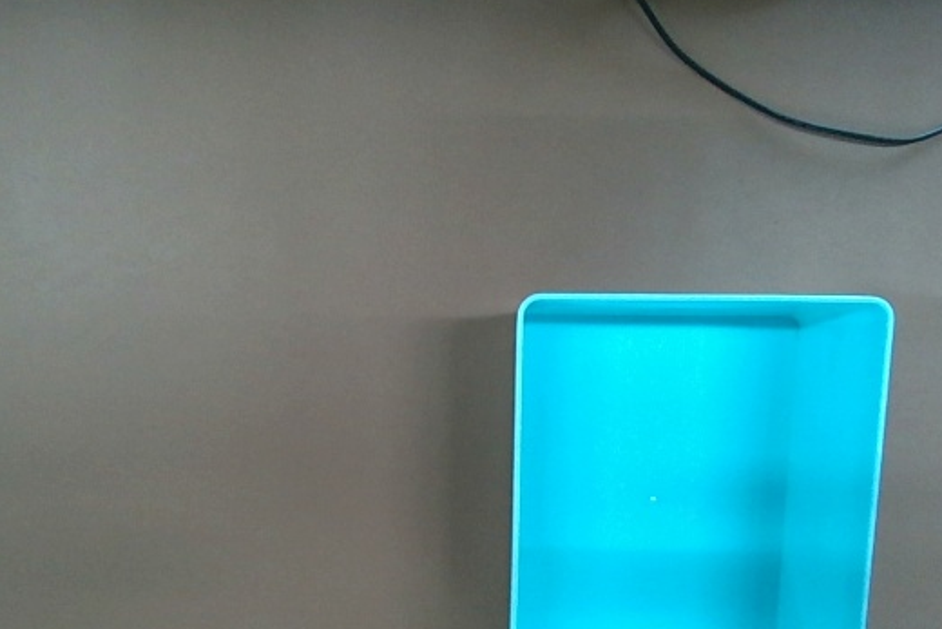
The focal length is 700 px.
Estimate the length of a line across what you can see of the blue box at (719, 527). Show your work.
Physical size: about 25.2 cm
Edges: (514, 523), (872, 531)
Apparent size = sqrt((872 - 514)^2 + (531 - 523)^2) = 358 px
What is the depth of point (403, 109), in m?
0.528
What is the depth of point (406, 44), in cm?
52.2
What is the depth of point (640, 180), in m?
0.532
